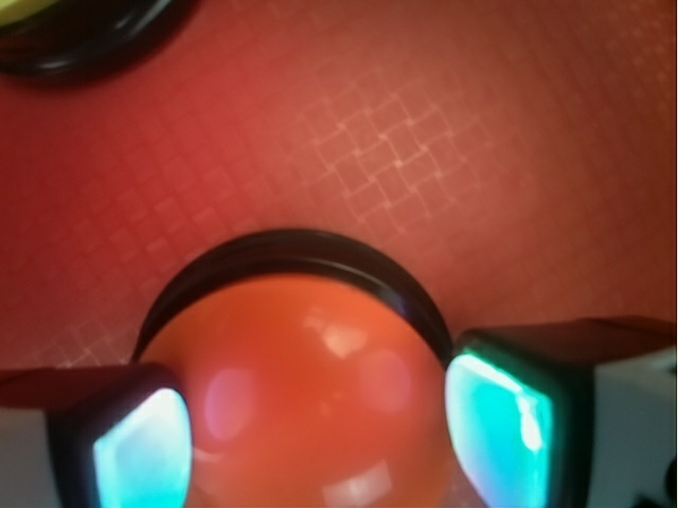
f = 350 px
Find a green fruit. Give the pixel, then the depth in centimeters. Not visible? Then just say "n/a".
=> n/a
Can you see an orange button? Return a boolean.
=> True
